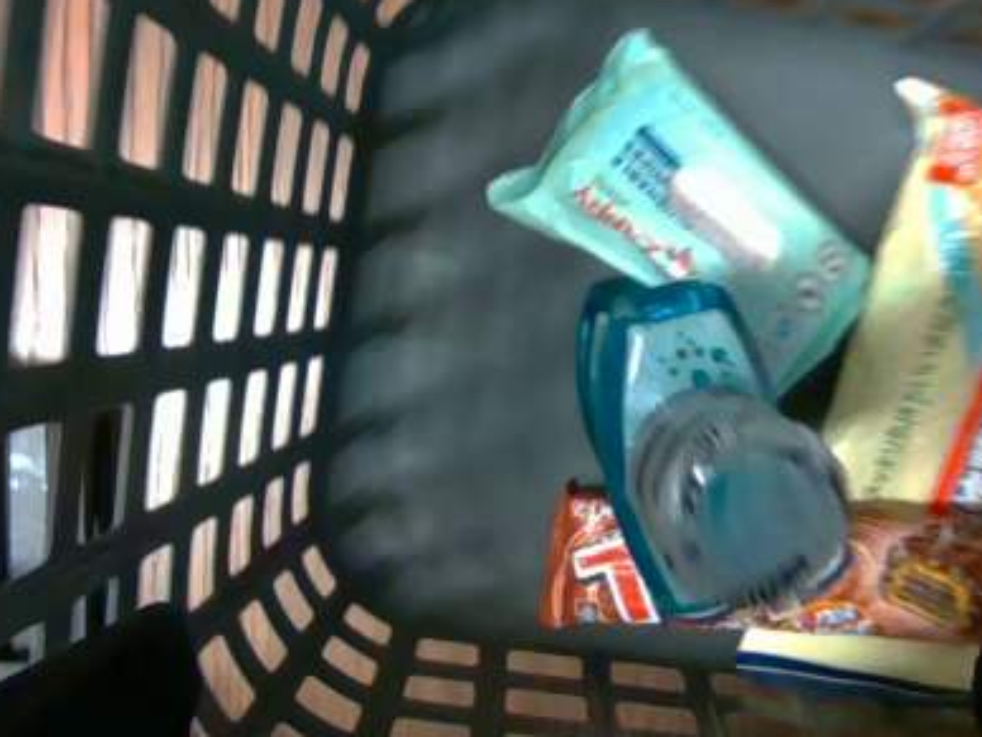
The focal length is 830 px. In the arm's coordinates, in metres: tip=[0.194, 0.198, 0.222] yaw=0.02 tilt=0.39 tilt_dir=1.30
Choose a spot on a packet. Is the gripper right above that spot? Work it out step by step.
Packet: at (651, 186)
Spot straight below the gripper: (511, 411)
Gap right in the image: about 0.044 m
Gap up in the image: about 0.077 m
Image right, in the arm's axes = (cos(yaw), sin(yaw)) = (cos(0.02), sin(0.02)) = (1.000, 0.020)
Image up, in the arm's axes = (-sin(yaw), cos(yaw)) = (-0.020, 1.000)
Move = gap right * image right + gap up * image up = 0.044 * (1.000, 0.020) + 0.077 * (-0.020, 1.000) = (0.042, 0.078) m
Goal = tip + move = (0.194, 0.198) + (0.042, 0.078) = (0.236, 0.276) m
Distance to move = sqrt(0.042^2 + 0.078^2) = 0.089 m
Lined up (within 0.02 m)? 0.089 >= 0.02, so no
